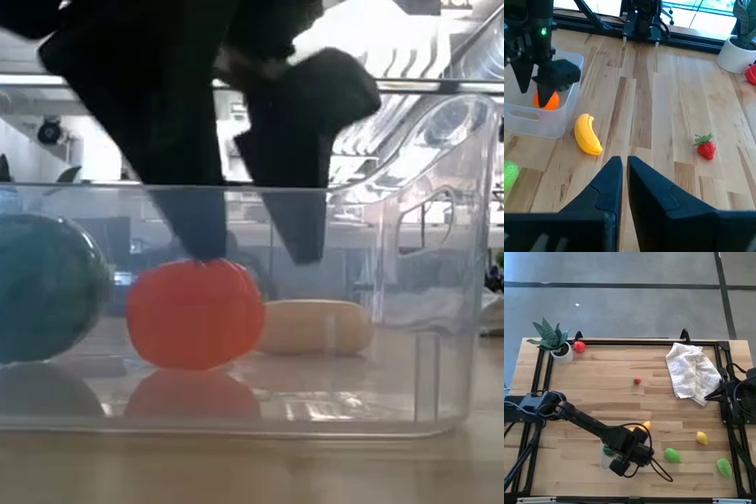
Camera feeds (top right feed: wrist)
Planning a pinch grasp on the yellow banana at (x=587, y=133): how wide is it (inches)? 1.4 in
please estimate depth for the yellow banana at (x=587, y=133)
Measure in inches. 16.4 in
